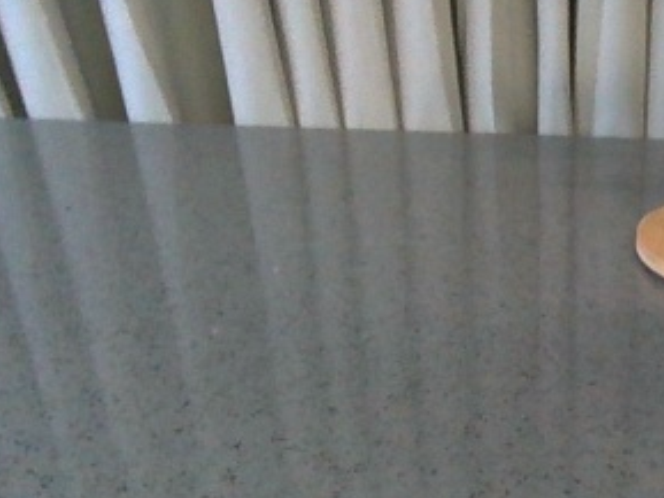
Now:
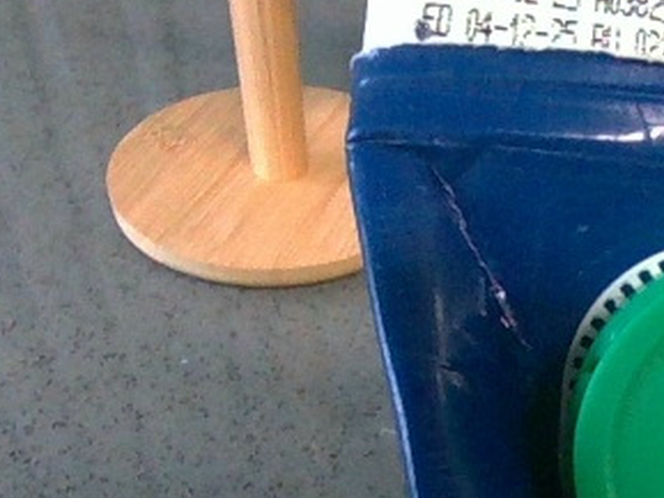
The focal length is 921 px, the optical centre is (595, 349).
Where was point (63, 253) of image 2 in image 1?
[624, 286]
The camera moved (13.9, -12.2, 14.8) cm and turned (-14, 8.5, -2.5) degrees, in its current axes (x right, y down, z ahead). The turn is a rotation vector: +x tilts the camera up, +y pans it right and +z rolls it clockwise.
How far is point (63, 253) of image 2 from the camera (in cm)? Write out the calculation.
In image 1: (624, 286)
Lens distortion: small
With the camera's turn undone = (624, 286) rotated by (14, -8.5, 2.5) degrees = (492, 48)
Disparity in x = 492 − 63 = 429 px
Pixels from centre = 492 − 595 = -103 px
Depth = (focal length × move right − pixels from centre × move ahead) ÷ disparity = (921 × 13.9 − (-103) × 14.8) ÷ 429 = (12801.9 − (-1524.4)) ÷ 429 = 14326.3 ÷ 429 = 33.4 cm
